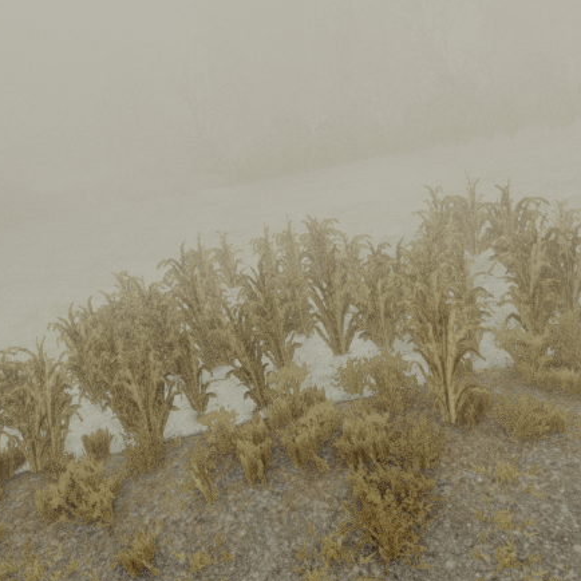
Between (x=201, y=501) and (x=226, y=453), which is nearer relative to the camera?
(x=201, y=501)

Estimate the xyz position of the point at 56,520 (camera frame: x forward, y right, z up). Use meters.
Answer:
(4.89, -2.73, -2.65)

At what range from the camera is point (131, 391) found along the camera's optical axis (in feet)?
19.3

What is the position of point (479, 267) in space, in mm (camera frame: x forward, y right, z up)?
(9859, 4179, 555)

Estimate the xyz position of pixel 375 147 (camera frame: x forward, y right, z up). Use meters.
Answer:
(26.68, 5.18, 8.91)

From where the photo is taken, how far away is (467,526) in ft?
13.1

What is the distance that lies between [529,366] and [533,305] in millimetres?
789

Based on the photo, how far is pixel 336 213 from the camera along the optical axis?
17398 mm

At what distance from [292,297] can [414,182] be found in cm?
1342

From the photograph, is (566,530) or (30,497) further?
(30,497)

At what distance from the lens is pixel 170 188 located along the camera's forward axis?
105 ft

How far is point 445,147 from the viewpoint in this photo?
82.6 ft

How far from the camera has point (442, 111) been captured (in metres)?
29.2

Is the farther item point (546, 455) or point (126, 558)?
point (546, 455)

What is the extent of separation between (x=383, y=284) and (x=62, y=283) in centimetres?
1477

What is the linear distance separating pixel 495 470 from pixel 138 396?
438cm

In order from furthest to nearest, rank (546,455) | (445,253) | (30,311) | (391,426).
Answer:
(30,311) > (445,253) > (391,426) > (546,455)

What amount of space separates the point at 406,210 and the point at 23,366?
42.0 feet

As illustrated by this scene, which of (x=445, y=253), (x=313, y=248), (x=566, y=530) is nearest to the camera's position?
(x=566, y=530)

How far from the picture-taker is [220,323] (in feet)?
24.8
